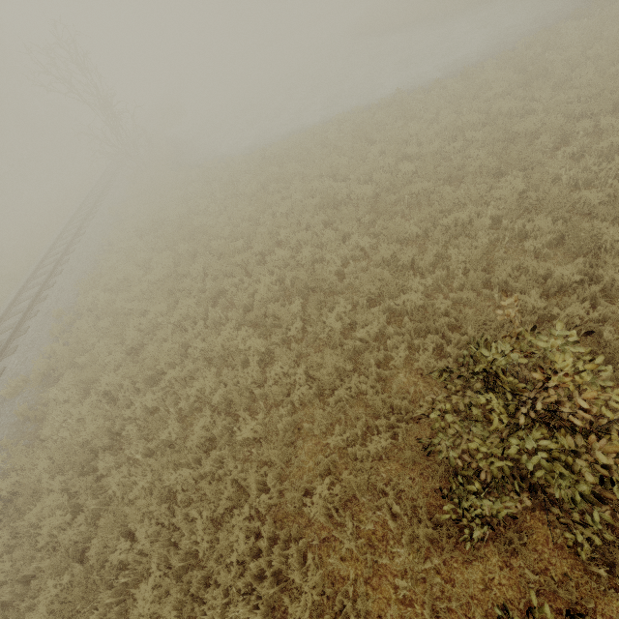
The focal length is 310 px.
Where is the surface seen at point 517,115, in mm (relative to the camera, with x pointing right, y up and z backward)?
(6655, 6192, -9883)

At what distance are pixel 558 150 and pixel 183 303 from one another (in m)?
11.2

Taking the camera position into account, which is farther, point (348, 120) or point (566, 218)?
point (348, 120)

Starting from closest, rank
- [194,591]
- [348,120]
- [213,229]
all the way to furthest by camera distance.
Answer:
[194,591] < [213,229] < [348,120]

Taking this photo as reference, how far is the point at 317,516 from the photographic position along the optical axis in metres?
4.59

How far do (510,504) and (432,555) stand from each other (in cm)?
170

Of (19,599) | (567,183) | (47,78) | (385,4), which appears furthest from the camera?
(47,78)

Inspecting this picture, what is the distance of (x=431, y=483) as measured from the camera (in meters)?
4.55

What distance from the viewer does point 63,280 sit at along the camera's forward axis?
1377 cm

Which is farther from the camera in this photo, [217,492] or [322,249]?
[322,249]

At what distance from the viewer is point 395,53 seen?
21.4 m

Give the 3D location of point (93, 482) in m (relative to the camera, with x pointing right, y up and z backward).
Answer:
(-4.41, -3.53, -6.32)

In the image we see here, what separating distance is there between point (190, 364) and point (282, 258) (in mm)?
4076

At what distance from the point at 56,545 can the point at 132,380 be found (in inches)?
135

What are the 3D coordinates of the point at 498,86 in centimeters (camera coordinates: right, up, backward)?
(673, 793, -1102)

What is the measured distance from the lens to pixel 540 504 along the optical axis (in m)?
3.98

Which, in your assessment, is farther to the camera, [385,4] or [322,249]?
[385,4]

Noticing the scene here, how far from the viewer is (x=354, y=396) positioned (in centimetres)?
570

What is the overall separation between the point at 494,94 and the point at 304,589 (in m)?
15.2

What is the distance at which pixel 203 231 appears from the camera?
1254 cm

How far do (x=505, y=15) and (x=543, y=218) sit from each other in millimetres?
19835

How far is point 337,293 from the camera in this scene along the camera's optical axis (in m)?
7.82

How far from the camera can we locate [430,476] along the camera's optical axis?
181 inches
